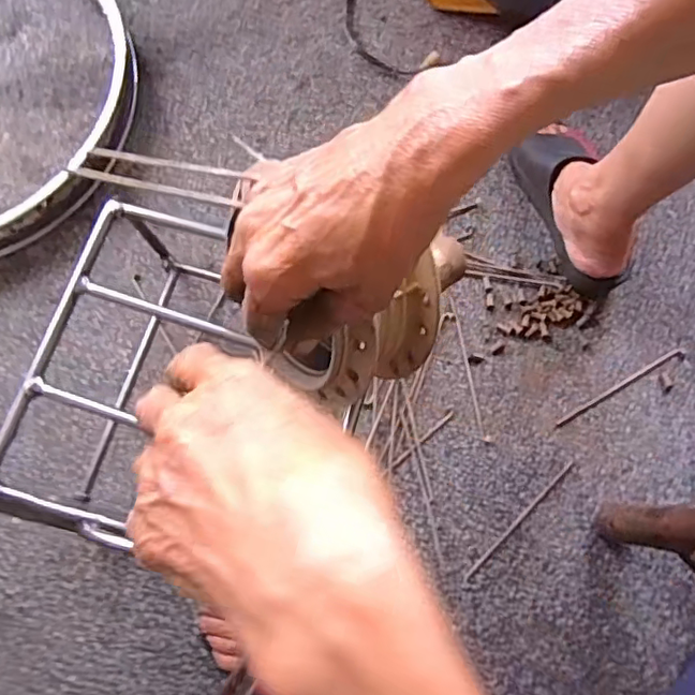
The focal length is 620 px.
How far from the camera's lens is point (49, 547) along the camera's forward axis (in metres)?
0.62

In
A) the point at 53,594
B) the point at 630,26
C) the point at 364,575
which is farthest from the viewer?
the point at 53,594

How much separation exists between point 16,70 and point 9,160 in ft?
0.41

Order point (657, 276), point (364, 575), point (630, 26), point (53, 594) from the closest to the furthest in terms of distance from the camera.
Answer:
point (364, 575), point (630, 26), point (53, 594), point (657, 276)

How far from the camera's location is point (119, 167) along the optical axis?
0.72m

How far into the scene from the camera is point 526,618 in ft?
2.03

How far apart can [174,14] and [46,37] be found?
0.16 m

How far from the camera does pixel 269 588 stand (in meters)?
0.16

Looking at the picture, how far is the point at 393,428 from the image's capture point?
65.7 cm

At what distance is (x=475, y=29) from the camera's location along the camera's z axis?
795 mm

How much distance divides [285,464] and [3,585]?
0.57 metres

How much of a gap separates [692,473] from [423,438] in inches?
11.56

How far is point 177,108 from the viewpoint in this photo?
0.76 metres

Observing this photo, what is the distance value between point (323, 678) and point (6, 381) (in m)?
0.63

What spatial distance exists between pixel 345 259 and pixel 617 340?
1.781 feet

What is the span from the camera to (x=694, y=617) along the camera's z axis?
62.9 cm

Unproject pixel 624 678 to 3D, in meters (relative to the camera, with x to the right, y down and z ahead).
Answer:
(0.273, 0.326, 0.607)

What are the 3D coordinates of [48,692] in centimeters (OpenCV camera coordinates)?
(-28.4, 32.8, 58.6)

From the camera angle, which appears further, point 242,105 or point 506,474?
point 242,105

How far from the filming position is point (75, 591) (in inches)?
23.98

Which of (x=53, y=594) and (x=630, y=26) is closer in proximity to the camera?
(x=630, y=26)

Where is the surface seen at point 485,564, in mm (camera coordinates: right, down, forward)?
(141, 222, 629)

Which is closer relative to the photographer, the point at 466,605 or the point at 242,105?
the point at 466,605
